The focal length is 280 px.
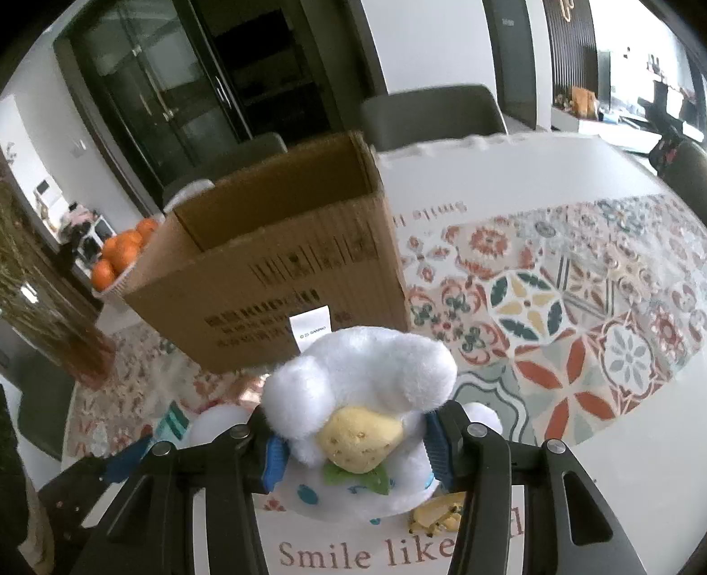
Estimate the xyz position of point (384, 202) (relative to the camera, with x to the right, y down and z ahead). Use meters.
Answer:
(0.018, -0.049, 0.154)

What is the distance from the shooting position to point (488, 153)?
1.501 ft

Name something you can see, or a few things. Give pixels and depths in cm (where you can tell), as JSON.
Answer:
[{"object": "open cardboard box", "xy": [280, 265], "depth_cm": 17.5}, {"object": "table", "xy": [623, 184]}]

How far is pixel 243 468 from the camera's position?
6.1 centimetres

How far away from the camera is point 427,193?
40.6cm

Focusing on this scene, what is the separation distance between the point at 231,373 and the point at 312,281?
0.577ft

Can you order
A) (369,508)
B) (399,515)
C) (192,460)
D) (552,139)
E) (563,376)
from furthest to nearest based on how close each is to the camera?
(552,139) → (563,376) → (399,515) → (369,508) → (192,460)

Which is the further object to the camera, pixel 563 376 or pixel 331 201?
pixel 331 201

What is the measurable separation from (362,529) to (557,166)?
61.9 cm

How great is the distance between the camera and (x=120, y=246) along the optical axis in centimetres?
40.9

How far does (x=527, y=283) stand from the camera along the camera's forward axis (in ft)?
0.846

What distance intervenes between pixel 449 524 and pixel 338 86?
166.0 centimetres

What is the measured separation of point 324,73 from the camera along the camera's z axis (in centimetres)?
115.5

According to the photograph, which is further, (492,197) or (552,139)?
(552,139)

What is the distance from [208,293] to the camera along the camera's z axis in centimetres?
18.5

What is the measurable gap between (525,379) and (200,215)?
380mm

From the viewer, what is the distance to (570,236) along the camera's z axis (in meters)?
0.281

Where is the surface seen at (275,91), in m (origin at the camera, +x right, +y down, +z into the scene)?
(-0.798, -2.036, 2.273)
